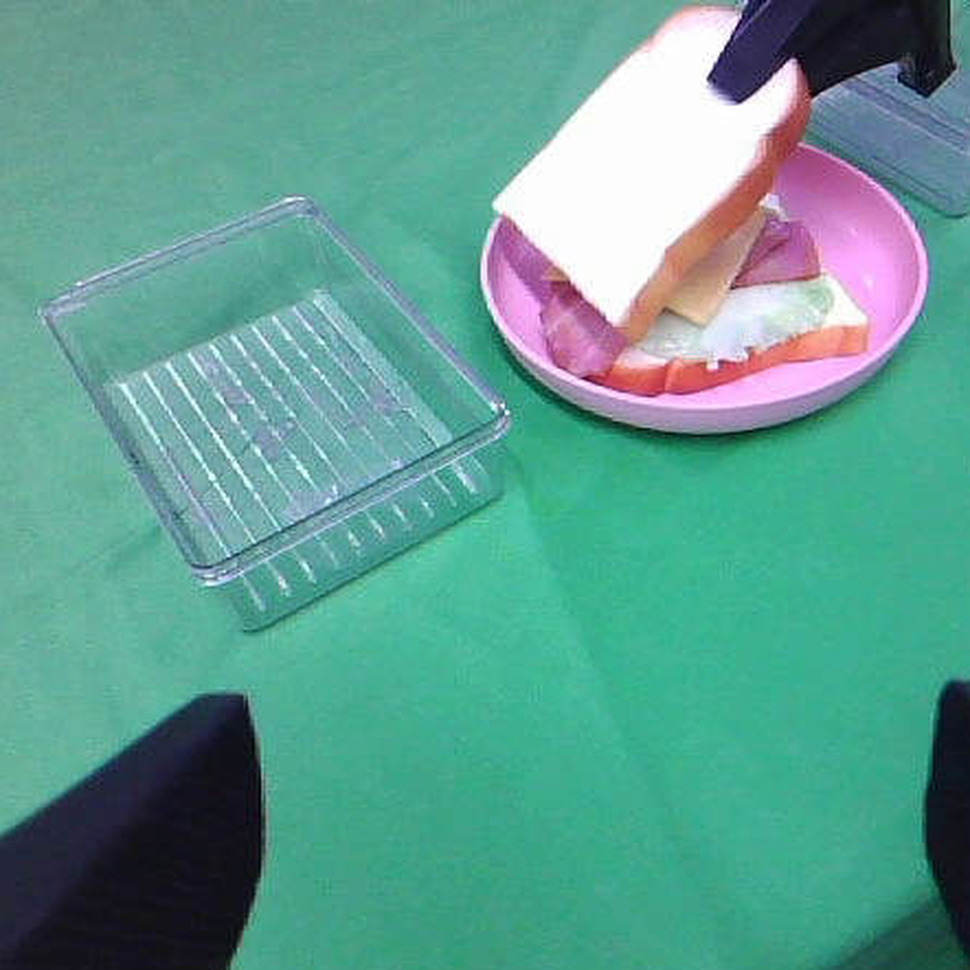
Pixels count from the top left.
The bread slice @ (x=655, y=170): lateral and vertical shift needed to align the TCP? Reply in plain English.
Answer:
Lining up the fingers on the bread slice @ (x=655, y=170) means moving them 0.032 meters to the right and 0.033 meters up.
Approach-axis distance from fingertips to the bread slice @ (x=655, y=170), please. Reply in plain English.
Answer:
The approach-axis offset between the TCP and the bread slice @ (x=655, y=170) is 0.362 meters.
